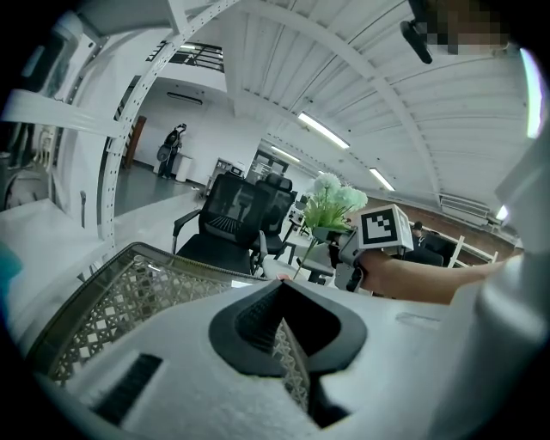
Prompt: i need the depth for the flowers at <337, 200>
(Unit: centimeters) Just the number.
Response: 27

Prompt: How far away from the viewer does the spot at <241, 298> sit in centimeters? Just the number.
Response: 7

Prompt: Which is further into the scene, the spot at <266, 202> or the spot at <209, 143>?
Response: spot at <209, 143>

Prompt: So which is further, the spot at <345, 178> or the spot at <295, 233>?
Response: spot at <345, 178>

